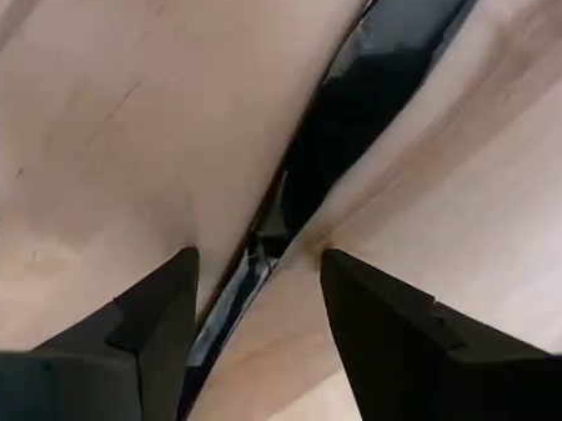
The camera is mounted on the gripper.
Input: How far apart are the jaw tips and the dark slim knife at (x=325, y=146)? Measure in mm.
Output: 38 mm
